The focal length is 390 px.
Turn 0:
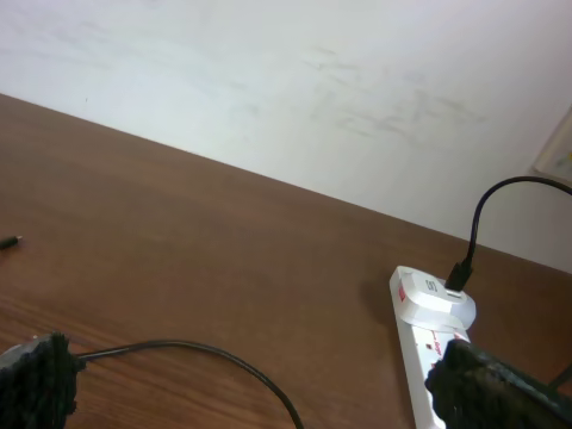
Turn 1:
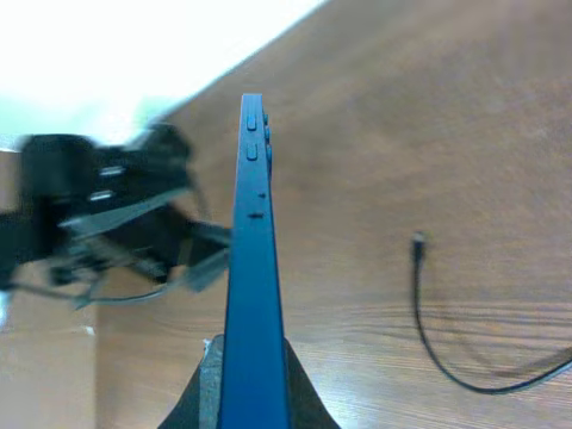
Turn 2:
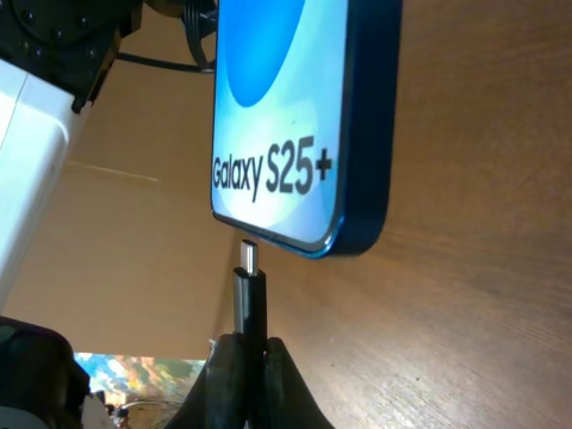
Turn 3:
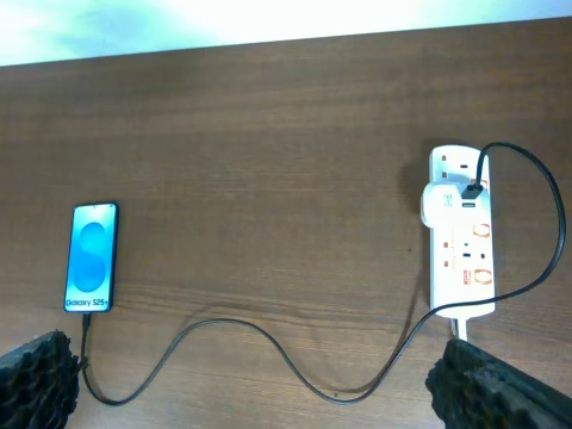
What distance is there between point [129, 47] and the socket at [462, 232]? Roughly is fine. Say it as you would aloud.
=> Five hundred seventy-six millimetres.
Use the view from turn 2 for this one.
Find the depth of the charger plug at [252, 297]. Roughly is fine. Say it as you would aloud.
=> Ninety-three millimetres.
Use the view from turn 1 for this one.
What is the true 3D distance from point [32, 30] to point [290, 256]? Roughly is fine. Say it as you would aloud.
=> Four hundred sixty-eight millimetres.
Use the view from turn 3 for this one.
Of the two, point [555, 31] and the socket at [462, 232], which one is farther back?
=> Point [555, 31].
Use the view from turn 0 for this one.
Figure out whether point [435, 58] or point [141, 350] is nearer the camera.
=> Point [141, 350].
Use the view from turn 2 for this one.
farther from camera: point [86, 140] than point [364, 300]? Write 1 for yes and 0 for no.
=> 1
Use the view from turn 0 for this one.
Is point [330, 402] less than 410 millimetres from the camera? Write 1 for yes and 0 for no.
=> 1
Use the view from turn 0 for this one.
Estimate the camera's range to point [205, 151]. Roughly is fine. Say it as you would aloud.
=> Six hundred twenty-five millimetres.
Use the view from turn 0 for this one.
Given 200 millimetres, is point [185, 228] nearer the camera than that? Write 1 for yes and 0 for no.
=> 0
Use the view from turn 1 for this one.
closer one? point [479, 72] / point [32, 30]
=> Point [479, 72].
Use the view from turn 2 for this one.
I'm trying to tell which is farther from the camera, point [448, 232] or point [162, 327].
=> Point [162, 327].
